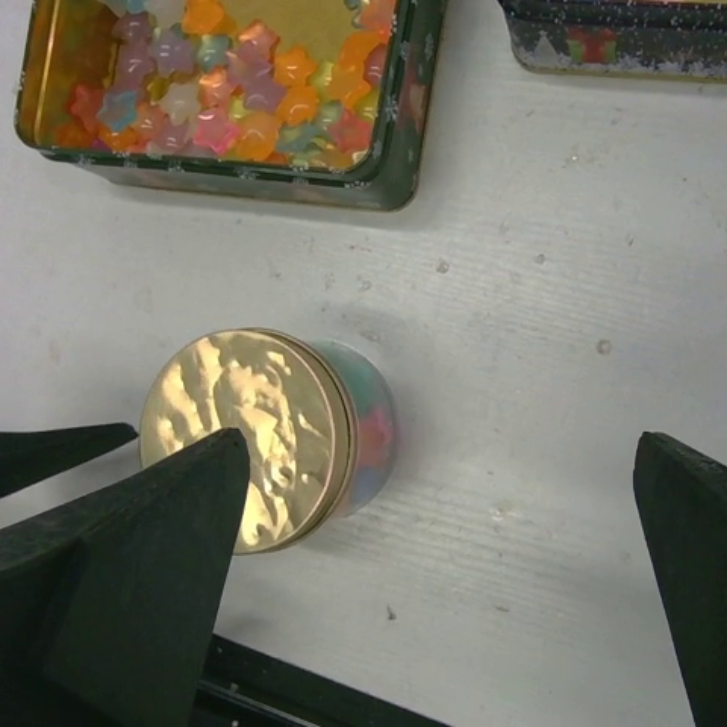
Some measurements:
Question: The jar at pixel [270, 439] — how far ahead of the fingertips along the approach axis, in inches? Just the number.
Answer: 1.9

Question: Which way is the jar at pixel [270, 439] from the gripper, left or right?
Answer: left

